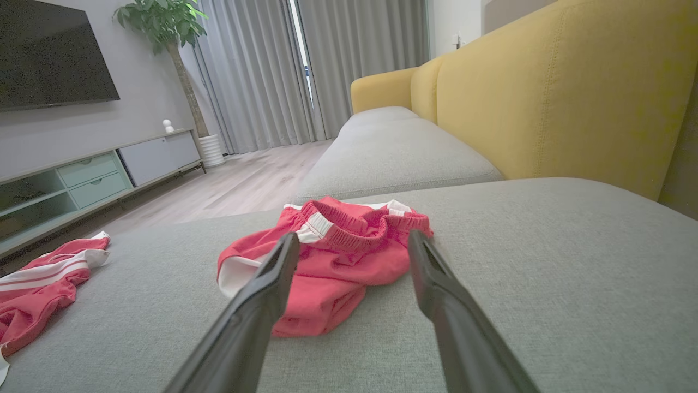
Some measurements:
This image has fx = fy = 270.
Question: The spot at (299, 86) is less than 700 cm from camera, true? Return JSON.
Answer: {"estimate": true}

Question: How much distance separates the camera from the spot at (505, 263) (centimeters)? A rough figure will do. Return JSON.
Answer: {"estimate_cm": 27}

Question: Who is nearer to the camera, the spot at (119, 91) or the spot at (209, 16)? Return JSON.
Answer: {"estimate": "spot at (119, 91)"}

